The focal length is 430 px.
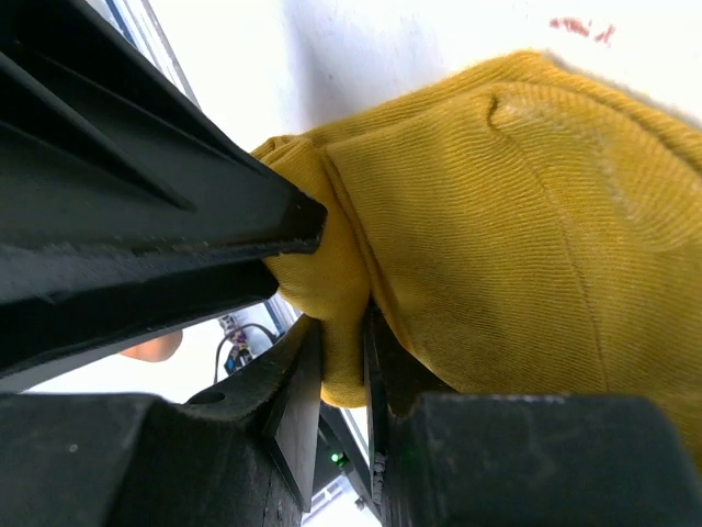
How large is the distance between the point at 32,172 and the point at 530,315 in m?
0.094

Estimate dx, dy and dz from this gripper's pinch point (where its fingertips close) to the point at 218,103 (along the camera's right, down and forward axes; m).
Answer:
(-0.063, -0.095, 0.060)

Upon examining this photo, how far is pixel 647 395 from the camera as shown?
73 mm

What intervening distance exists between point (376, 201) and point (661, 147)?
2.58 inches

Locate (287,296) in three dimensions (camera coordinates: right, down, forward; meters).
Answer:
(-0.022, 0.011, 0.131)

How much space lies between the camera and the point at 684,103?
0.051m

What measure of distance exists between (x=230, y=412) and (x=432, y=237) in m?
0.058

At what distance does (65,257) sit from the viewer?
0.214ft

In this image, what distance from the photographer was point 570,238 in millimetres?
71

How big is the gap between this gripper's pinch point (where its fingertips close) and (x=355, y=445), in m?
0.247

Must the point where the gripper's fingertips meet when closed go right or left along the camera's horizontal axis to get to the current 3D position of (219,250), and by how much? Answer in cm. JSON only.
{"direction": "left", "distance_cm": 2.3}

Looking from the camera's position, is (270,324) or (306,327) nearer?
(306,327)

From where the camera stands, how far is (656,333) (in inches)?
2.58

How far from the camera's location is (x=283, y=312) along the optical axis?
13.23 inches

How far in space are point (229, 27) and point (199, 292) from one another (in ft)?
0.322

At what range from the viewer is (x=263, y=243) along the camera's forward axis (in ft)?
0.316

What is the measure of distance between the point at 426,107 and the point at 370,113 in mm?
19

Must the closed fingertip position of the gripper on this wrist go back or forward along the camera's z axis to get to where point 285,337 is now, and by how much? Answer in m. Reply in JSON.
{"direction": "back", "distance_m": 0.036}

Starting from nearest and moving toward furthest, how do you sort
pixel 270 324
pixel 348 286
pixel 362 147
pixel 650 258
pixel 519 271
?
pixel 650 258 < pixel 519 271 < pixel 362 147 < pixel 348 286 < pixel 270 324

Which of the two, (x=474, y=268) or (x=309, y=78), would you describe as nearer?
(x=474, y=268)

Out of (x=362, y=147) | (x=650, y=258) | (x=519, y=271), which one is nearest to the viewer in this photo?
(x=650, y=258)

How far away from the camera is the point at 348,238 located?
124mm

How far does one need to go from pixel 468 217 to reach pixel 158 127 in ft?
0.227

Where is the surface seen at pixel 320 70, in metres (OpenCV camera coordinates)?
(-0.011, -0.051, 0.116)

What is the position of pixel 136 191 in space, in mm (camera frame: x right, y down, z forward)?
(-43, -13, 82)

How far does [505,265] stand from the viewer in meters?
0.085
